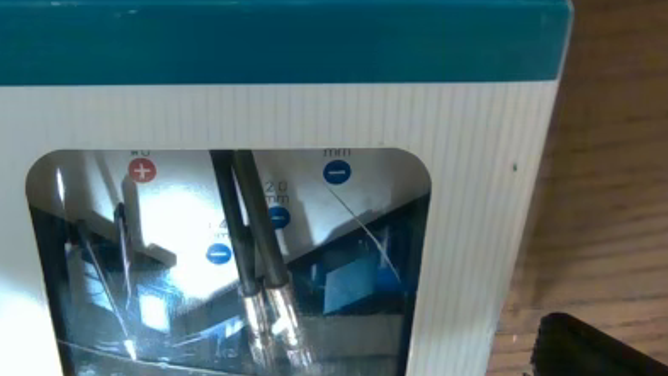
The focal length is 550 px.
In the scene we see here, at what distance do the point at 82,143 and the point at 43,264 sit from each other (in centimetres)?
1.9

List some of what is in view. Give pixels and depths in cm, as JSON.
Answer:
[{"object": "box", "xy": [218, 77], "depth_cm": 5.9}]

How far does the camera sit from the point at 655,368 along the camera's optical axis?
0.078m

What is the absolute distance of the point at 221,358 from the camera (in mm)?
82

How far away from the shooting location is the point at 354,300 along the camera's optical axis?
0.276ft

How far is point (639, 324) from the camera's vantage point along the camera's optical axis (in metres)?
0.116

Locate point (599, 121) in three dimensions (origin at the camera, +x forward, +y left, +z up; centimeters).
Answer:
(9.4, -4.2, 1.1)

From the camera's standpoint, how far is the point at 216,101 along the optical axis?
6.0 centimetres

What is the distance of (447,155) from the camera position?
0.067m

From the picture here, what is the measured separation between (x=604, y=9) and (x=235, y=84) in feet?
0.191

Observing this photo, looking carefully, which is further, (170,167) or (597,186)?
(597,186)

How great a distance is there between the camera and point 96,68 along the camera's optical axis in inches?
2.24

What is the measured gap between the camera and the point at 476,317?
0.080 metres

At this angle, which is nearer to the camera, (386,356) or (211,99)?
(211,99)

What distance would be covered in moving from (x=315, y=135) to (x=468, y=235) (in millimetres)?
24

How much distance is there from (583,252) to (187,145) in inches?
3.03

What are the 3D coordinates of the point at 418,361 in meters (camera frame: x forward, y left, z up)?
(0.082, -0.012, -0.025)
